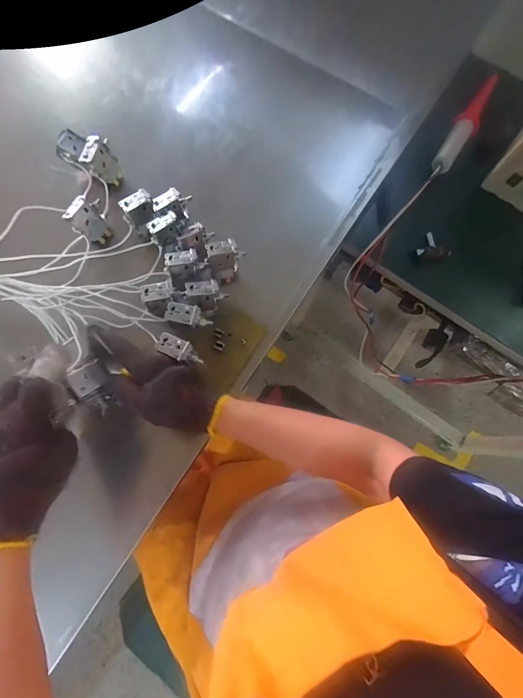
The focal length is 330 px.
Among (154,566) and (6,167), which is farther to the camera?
(6,167)

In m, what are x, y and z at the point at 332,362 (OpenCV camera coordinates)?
(0.273, 0.051, 1.287)

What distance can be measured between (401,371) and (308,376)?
0.434 meters

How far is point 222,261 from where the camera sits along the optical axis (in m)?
0.436

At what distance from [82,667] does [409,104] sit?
3.135 ft

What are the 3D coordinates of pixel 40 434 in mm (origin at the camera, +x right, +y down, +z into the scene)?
(-193, 75, 293)

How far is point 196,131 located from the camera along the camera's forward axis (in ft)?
1.762

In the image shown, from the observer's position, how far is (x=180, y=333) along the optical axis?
0.425m

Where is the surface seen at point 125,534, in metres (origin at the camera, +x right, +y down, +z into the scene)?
(-0.216, 0.292, 0.529)

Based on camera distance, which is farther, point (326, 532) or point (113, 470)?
point (113, 470)

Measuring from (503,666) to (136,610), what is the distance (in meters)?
0.515

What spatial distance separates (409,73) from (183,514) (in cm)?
78.1

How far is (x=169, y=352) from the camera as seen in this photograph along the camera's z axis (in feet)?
1.209

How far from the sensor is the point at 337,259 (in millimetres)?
749

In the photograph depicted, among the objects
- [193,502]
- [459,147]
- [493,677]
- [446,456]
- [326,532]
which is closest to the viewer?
[493,677]

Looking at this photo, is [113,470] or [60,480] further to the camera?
[113,470]

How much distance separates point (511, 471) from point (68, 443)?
5.645ft

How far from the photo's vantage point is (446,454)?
4.037 ft

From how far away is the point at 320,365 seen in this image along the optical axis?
1302 millimetres

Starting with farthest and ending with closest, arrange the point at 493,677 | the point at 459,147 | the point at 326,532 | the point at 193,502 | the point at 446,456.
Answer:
the point at 446,456 > the point at 459,147 > the point at 193,502 > the point at 326,532 > the point at 493,677

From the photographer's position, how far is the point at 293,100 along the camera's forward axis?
0.593 metres

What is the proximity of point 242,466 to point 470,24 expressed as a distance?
0.732 m

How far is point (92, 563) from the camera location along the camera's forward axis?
0.493m
